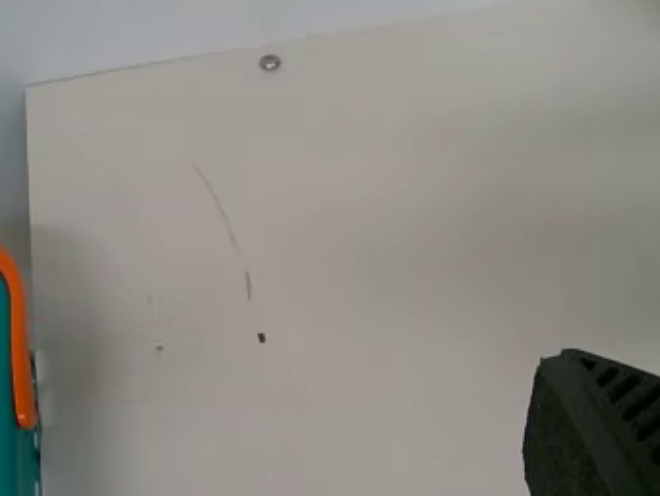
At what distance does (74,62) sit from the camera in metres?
0.513

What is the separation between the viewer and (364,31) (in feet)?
1.790

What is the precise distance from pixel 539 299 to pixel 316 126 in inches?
7.14

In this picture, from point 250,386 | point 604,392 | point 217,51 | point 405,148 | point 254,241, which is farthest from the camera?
point 217,51

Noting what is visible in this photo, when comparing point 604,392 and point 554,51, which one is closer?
point 604,392

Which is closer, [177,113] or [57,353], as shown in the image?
[57,353]

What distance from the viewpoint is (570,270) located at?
447 mm

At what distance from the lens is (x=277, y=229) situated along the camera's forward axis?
46.3 cm

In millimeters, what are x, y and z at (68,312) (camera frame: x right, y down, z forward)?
(-153, 38, 434)

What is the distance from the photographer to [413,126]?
50.3 cm

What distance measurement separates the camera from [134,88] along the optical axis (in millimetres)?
521

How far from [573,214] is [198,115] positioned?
249 mm

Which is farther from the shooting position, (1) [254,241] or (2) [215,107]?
(2) [215,107]

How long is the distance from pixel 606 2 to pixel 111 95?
1.170 feet

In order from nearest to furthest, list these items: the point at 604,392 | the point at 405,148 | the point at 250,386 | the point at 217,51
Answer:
1. the point at 604,392
2. the point at 250,386
3. the point at 405,148
4. the point at 217,51

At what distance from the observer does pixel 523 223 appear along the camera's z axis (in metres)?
0.464

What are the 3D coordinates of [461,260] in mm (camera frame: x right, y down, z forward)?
(77, 8, 451)

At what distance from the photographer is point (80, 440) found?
1.296 feet

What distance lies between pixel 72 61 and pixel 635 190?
0.376m

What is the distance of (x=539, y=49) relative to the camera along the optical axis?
53.7 centimetres

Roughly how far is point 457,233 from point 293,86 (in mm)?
155

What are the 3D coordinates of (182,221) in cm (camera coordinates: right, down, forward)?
(-9.1, -1.6, 46.6)

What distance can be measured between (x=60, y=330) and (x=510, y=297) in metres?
0.260
